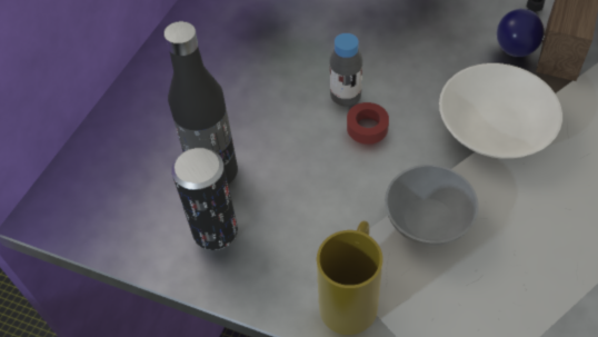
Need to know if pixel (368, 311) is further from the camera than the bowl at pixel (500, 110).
nope
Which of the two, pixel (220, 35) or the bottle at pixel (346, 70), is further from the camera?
pixel (220, 35)
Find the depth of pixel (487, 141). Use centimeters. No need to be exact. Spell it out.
ninety-two centimetres
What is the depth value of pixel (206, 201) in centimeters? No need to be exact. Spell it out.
seventy-six centimetres
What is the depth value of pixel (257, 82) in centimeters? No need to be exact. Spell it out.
one hundred centimetres
